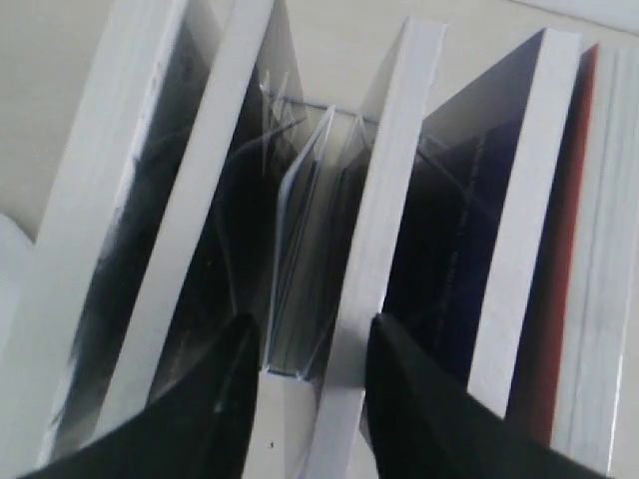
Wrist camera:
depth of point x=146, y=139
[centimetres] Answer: 14.0 centimetres
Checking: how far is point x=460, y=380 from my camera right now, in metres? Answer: 0.131 metres
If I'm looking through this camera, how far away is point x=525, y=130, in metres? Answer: 0.136 metres
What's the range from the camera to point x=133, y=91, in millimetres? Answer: 137 millimetres
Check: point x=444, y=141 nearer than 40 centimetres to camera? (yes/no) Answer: yes
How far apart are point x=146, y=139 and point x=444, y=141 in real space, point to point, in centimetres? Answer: 12.0 centimetres
